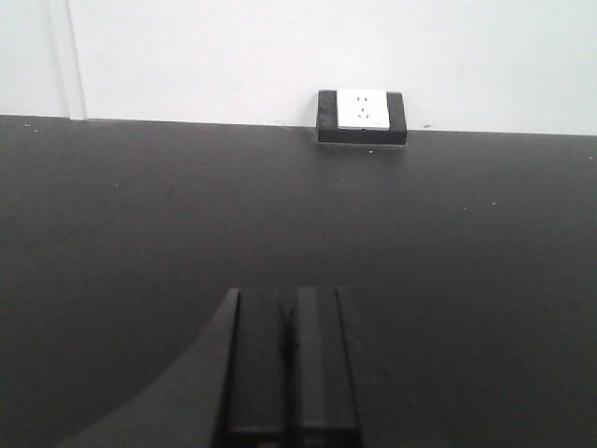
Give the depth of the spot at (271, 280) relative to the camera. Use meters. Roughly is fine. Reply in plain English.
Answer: The distance from the camera to the spot at (271, 280) is 0.42 m.
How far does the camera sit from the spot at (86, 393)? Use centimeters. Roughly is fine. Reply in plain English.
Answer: The spot at (86, 393) is at a depth of 30 cm.
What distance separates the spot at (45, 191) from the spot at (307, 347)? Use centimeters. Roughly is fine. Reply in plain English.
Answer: From the spot at (45, 191) to the spot at (307, 347) it is 57 cm.
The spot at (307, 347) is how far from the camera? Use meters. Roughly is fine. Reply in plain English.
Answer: The distance between the lens and the spot at (307, 347) is 0.09 m.
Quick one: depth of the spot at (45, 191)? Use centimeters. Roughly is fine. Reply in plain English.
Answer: The distance from the camera to the spot at (45, 191) is 57 cm.
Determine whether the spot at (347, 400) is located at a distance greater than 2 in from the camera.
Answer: yes
